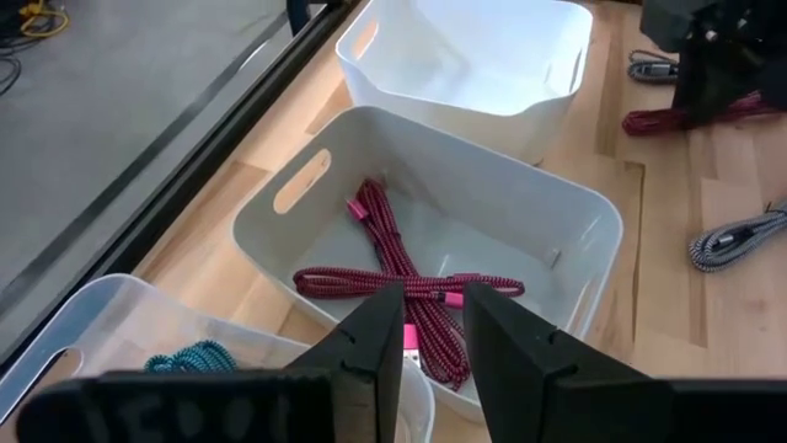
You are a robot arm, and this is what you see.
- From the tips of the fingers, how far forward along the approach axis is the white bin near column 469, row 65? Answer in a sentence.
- That'd be 36.6 cm.
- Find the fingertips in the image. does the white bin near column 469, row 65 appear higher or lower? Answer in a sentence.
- In the image, the white bin near column 469, row 65 appears higher than the fingertips.
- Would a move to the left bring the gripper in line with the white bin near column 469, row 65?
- No.
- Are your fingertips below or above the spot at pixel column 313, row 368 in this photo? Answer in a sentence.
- In the photo, the fingertips are above the spot at pixel column 313, row 368.
